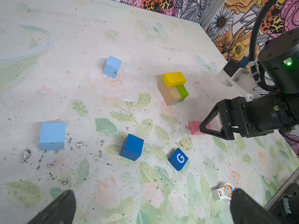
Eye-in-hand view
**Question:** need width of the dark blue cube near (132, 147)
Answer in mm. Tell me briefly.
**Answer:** The dark blue cube near (132, 147) is roughly 34 millimeters across.

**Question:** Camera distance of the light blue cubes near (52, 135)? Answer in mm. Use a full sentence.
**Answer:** The z-distance from the camera to the light blue cubes near (52, 135) is 229 millimeters.

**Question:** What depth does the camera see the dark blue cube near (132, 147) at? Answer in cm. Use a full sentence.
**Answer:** From where the picture was taken, the dark blue cube near (132, 147) is about 27.3 centimeters away.

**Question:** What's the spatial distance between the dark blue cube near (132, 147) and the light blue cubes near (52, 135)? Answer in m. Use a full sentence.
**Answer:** The distance of the dark blue cube near (132, 147) from the light blue cubes near (52, 135) is about 0.119 meters.

